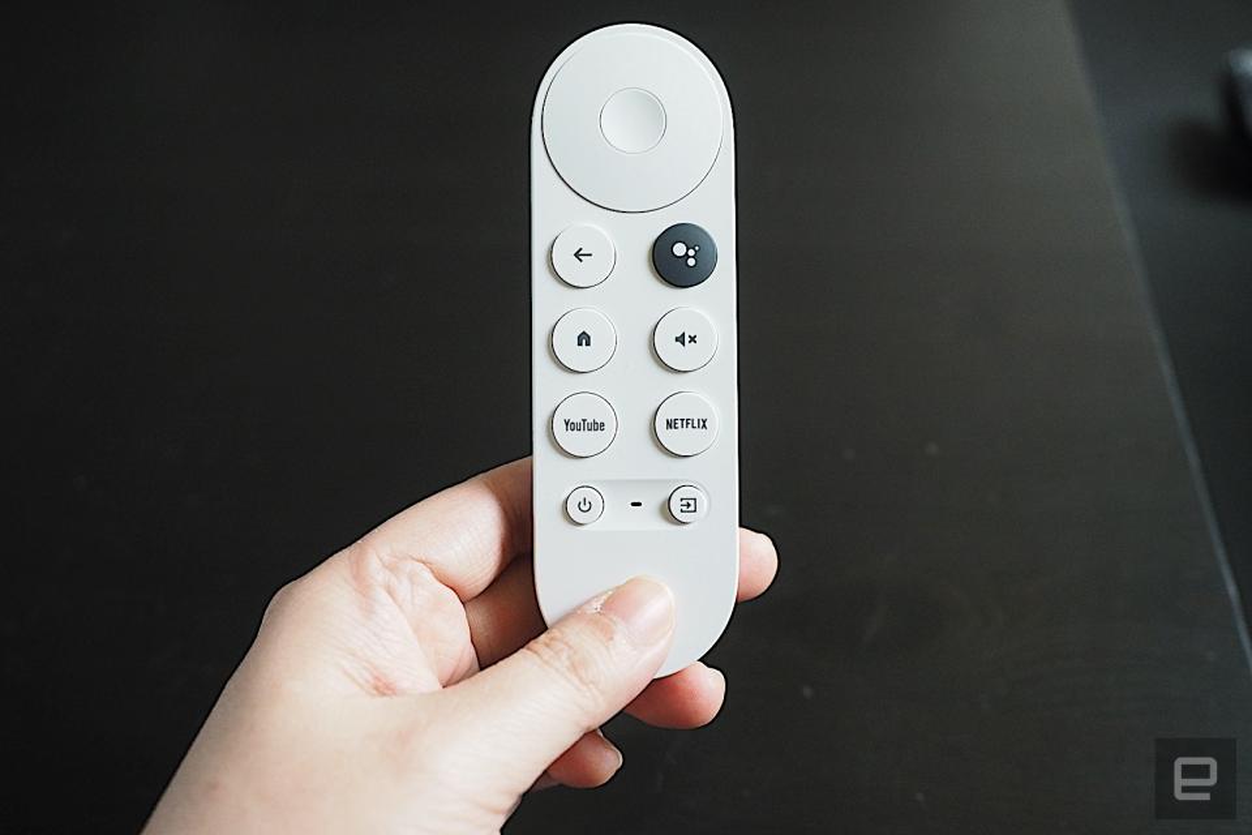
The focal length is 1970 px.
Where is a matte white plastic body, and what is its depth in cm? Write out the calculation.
Location: (635, 394)
Edges: (620, 29), (661, 671)
Apparent span = √((661 − 620)² + (671 − 29)²) = 643 px
Physical span ≈ 12.0 cm
Depth = focal length × physical span / apparent span = 1970 × 12.0 / 643 = 36.8 cm
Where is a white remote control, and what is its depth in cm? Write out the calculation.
Location: (635, 326)
Edges: (630, 24), (661, 671)
Apparent span = √((661 − 630)² + (671 − 24)²) = 648 px
Physical span ≈ 12.1 cm
Depth = focal length × physical span / apparent span = 1970 × 12.1 / 648 = 36.8 cm
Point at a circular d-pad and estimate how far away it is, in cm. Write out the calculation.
Location: (633, 120)
Edges: (558, 174), (707, 69)
Apparent span = √((707 − 558)² + (174 − 69)²) = 182 px
Physical span ≈ 3.4 cm
Depth = focal length × physical span / apparent span = 1970 × 3.4 / 182 = 36.8 cm
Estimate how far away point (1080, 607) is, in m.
0.434
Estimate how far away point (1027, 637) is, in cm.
43.2
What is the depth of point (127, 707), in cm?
42.8
